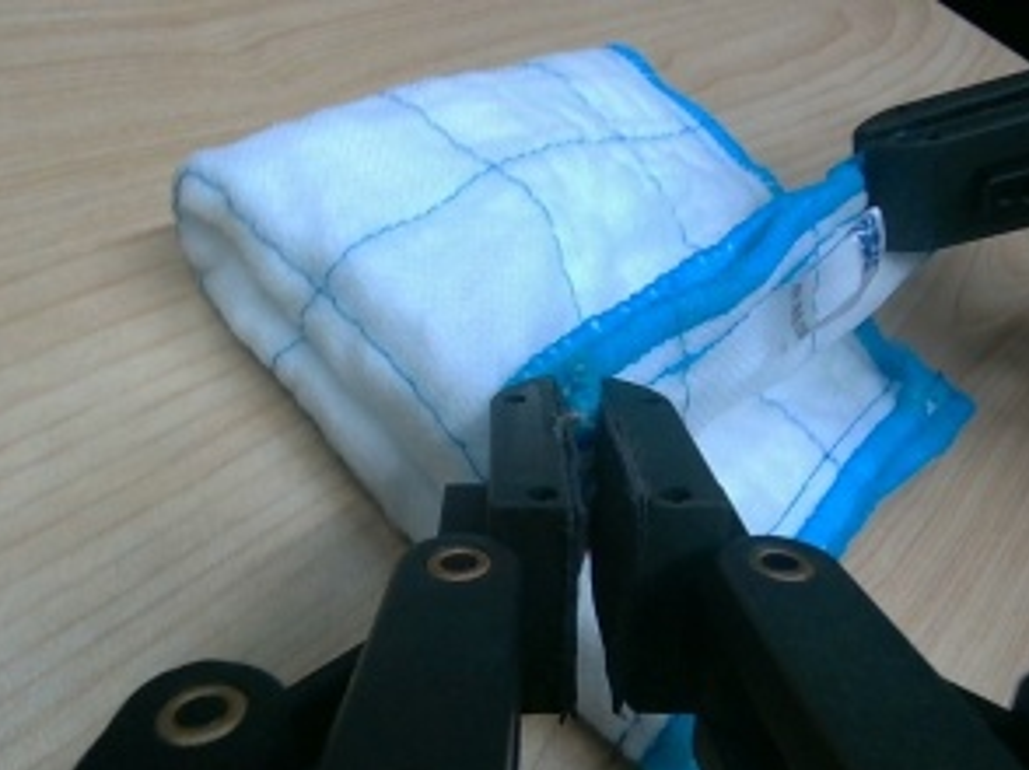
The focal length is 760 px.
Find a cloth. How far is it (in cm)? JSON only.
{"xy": [505, 225], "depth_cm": 13.8}
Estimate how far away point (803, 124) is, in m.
0.27
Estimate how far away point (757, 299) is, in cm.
13.0
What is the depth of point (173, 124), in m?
0.18
